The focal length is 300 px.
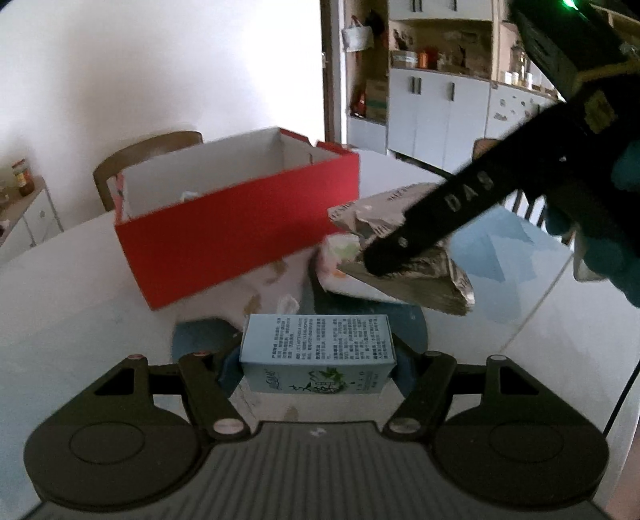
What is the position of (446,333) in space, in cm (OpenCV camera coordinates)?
(12.3, 6.2, 25.3)

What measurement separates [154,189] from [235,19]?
96.5 cm

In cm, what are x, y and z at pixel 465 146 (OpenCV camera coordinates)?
(110.3, -87.0, 184.8)

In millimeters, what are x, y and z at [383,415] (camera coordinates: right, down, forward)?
(52, 110, 198)

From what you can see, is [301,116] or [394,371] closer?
[394,371]

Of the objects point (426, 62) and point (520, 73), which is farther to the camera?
point (426, 62)

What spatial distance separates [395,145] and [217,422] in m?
2.749

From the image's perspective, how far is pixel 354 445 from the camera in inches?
2.10

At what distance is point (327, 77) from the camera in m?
2.668

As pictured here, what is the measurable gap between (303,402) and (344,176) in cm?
24.8

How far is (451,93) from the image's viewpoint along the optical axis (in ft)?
5.680

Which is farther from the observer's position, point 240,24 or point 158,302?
point 240,24

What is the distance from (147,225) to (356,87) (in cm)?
303.3

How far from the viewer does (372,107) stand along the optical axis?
2494mm

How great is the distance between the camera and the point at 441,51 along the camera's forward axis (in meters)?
1.860

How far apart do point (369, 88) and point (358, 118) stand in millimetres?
351

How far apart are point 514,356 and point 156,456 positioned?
0.926ft

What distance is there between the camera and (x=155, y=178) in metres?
0.396

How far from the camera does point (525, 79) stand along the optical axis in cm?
134.6

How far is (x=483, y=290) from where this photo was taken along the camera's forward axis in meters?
0.294

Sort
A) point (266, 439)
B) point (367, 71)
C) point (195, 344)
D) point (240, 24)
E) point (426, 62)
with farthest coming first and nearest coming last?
point (367, 71) > point (426, 62) > point (240, 24) > point (195, 344) > point (266, 439)

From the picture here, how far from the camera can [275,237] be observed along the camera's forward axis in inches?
13.01

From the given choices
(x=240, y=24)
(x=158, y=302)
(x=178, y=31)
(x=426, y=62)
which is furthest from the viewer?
(x=426, y=62)
